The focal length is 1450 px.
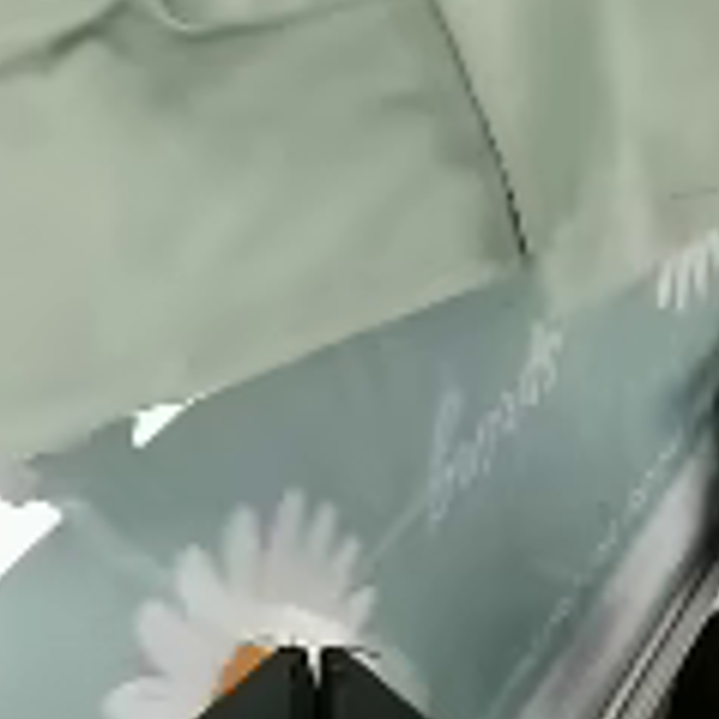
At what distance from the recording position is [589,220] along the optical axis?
1.785 ft

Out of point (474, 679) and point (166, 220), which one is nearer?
point (166, 220)

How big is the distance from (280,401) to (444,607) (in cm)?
12.4

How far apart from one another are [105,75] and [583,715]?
1.198 ft

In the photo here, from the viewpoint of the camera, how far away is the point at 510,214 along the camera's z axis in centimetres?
49.6

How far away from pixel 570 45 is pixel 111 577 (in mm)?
264

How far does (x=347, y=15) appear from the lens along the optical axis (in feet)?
1.335

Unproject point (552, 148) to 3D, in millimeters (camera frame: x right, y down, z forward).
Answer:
(67, -73, 514)

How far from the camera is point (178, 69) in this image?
1.162 feet

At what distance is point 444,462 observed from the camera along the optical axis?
1.572 ft

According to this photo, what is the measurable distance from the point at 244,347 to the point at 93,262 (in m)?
0.061

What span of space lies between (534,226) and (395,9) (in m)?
0.113

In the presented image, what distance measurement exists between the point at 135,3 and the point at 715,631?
0.439 meters

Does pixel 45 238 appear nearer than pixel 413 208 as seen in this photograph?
Yes

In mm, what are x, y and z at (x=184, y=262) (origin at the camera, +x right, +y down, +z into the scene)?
(-44, -24, 364)

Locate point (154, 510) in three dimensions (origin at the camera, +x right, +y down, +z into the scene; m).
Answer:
(-0.052, 0.038, 0.363)

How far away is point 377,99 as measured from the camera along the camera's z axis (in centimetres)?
42.4

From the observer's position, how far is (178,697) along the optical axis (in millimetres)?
379

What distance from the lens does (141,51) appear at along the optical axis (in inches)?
13.49

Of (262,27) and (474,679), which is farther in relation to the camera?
(474,679)

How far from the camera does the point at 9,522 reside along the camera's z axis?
1.061 ft
